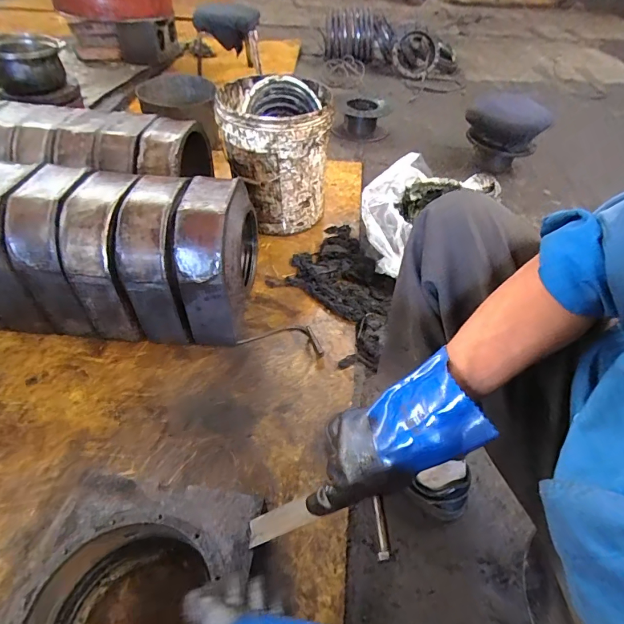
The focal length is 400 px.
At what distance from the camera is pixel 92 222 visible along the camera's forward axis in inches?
30.16

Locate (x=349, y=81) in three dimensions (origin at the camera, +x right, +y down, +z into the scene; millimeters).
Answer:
(207, -1258, 2239)

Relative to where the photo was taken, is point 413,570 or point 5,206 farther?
point 5,206

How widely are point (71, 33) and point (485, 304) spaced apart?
8.630ft

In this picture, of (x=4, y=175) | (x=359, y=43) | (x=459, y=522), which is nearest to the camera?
(x=459, y=522)

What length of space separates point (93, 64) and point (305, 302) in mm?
2050

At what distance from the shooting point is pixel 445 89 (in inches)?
90.48

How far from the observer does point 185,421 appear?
0.808m

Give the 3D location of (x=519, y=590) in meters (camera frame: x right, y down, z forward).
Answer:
(0.324, 0.434, 0.608)

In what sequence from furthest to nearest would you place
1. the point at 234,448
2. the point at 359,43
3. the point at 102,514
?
the point at 359,43 > the point at 234,448 > the point at 102,514

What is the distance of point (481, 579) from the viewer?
2.036 ft

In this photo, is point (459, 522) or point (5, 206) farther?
point (5, 206)

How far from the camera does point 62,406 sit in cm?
82.7

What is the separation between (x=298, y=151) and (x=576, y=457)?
3.078ft

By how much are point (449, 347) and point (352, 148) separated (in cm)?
148.6

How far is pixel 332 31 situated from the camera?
96.92 inches

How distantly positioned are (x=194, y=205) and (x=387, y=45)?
227.1 cm

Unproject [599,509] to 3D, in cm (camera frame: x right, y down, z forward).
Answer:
(18.0, 12.3, 24.3)

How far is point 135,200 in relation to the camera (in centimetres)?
80.7

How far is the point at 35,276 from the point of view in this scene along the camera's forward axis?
81.7 cm

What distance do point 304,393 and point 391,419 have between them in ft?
1.488

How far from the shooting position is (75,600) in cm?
58.5
